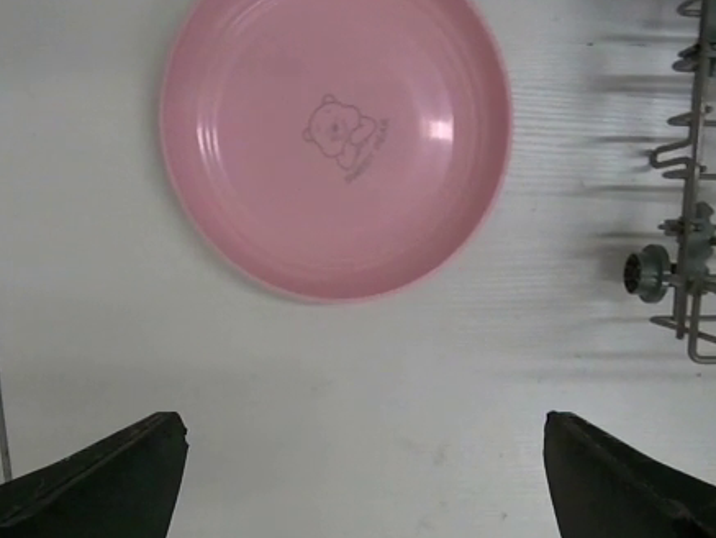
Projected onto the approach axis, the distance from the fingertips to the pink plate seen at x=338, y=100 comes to 10.7 inches.
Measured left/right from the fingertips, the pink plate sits 0.8 inches left.
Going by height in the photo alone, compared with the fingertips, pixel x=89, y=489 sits lower.
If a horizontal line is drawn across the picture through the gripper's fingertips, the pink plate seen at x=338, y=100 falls above it.
